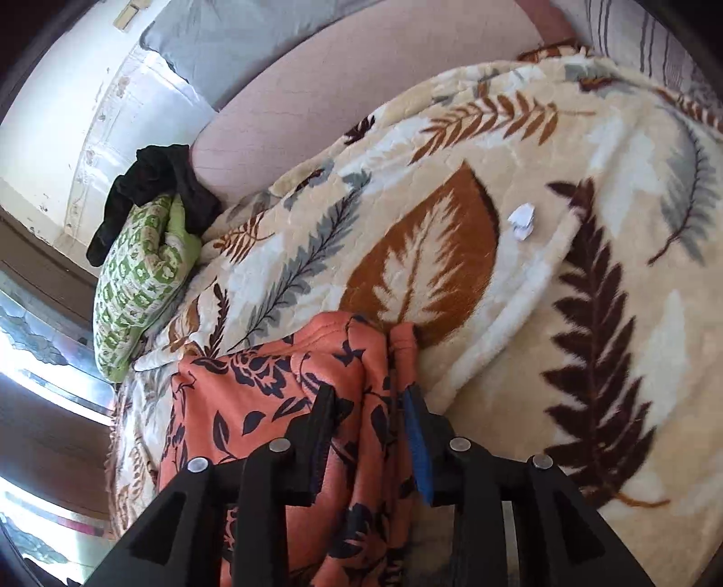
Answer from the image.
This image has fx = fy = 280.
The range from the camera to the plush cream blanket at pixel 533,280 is 13.3 centimeters.
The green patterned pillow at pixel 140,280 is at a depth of 37.9 centimeters.
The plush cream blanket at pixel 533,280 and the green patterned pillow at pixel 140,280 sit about 56.4 centimeters from each other.
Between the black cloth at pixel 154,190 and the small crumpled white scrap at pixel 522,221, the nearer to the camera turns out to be the small crumpled white scrap.
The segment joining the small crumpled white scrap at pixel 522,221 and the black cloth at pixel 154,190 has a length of 65.2 centimeters.
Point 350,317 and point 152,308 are 49.0 centimeters apart.
